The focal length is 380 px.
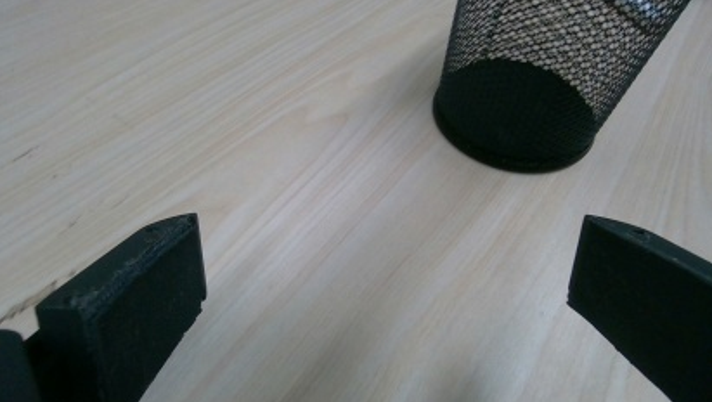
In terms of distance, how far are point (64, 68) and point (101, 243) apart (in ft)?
0.47

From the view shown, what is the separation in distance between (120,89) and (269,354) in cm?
18.2

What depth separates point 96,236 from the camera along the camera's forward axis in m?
0.16

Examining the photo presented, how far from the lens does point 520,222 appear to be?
0.16 m

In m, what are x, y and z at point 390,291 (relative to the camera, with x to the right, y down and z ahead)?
(0.013, 0.035, 0.146)

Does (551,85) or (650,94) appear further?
(650,94)

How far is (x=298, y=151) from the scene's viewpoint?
0.19m

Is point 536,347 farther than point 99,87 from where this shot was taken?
No

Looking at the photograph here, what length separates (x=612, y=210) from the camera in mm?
168

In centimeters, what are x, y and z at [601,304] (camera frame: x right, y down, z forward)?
(5.2, 2.2, 7.9)

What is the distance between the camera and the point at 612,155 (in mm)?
188

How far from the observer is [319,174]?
180 mm

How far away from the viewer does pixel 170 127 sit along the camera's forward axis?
199mm

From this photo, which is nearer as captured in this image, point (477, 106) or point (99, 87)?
point (477, 106)

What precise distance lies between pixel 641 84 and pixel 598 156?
2.94 inches

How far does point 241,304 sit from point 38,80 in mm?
201

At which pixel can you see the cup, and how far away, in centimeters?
[541,75], 14.7 centimeters

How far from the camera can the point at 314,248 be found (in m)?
0.16
